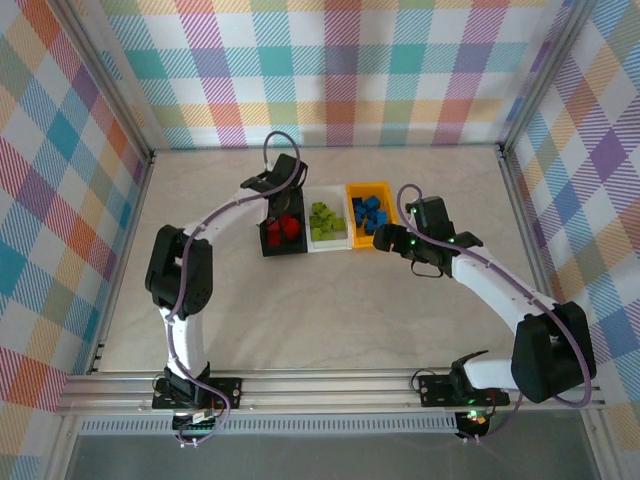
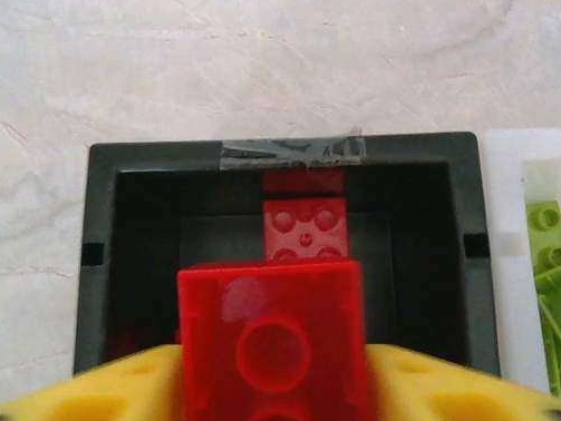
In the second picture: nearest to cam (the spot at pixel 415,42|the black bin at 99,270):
black bin at 99,270
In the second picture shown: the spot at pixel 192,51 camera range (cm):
22
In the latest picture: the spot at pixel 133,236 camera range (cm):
15
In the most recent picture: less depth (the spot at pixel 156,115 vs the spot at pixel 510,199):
spot at pixel 510,199
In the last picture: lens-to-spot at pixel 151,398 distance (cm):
7
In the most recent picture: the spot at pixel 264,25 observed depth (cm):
23
